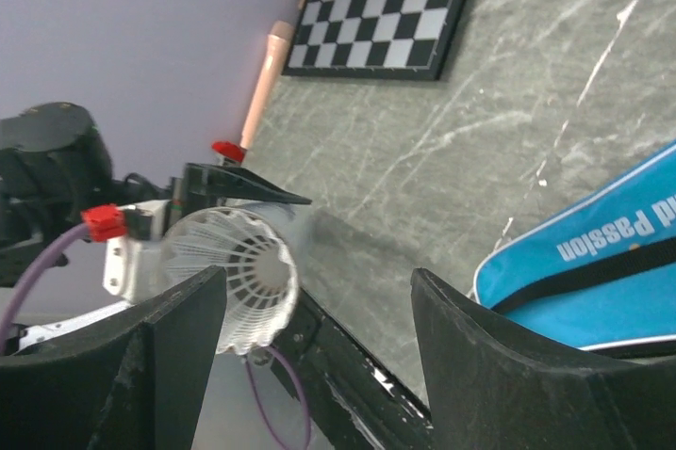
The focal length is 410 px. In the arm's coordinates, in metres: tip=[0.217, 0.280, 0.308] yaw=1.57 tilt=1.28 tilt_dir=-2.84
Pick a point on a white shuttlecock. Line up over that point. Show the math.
White shuttlecock: at (241, 276)
Going straight down, the gripper lands at: (564, 311)
Error right in the picture: about -0.063 m
Error up in the picture: about 0.007 m
Picture right, in the arm's axes = (cos(yaw), sin(yaw)) = (cos(1.57), sin(1.57)) = (0.001, 1.000)
Picture up, in the arm's axes = (-sin(yaw), cos(yaw)) = (-1.000, 0.001)
Move = error right * picture right + error up * picture up = -0.063 * (0.001, 1.000) + 0.007 * (-1.000, 0.001) = (-0.007, -0.063) m
Target = tip + move = (0.217, 0.280) + (-0.007, -0.063) = (0.210, 0.217) m
Distance to move = sqrt((-0.007)^2 + (-0.063)^2) = 0.063 m
Lined up before moving (within 0.02 m)? 0.063 >= 0.02, so no
